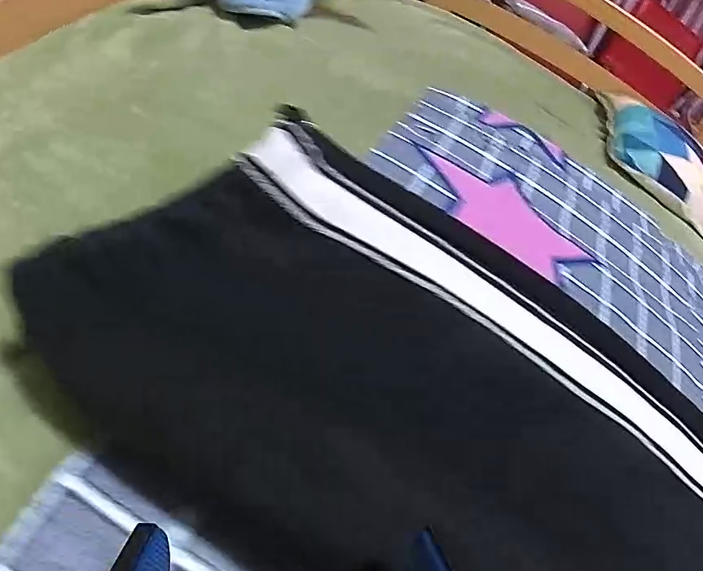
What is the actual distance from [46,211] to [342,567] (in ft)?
0.718

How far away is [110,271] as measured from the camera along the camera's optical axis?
17.6 cm

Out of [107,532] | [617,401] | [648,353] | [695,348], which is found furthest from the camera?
[695,348]

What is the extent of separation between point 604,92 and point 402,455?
3.581 ft

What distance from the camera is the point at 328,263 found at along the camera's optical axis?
23.3 cm

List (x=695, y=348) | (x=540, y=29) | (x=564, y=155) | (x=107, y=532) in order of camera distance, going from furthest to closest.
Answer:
1. (x=540, y=29)
2. (x=564, y=155)
3. (x=695, y=348)
4. (x=107, y=532)

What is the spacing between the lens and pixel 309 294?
8.48 inches

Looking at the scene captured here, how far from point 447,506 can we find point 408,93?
47.5 cm

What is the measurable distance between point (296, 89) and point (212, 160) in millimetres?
173

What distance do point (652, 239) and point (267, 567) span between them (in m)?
0.565

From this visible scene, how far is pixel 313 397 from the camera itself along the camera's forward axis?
7.12 inches

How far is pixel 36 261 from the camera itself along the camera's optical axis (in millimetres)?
164

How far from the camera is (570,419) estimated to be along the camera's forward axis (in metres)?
0.236

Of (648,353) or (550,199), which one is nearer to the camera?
(648,353)

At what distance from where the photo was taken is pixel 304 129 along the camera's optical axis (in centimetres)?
28.6

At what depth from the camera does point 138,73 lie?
0.374 m

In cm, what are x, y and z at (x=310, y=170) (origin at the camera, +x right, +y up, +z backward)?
(-2.1, 6.3, -27.0)

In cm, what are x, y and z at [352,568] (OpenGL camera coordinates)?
(0.2, -9.0, -14.3)

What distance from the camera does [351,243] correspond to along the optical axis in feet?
0.818

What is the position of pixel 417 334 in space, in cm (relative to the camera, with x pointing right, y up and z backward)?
(3.0, -2.1, -22.6)

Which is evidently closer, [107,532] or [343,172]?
[107,532]

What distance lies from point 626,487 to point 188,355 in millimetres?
226

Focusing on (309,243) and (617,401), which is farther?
(617,401)
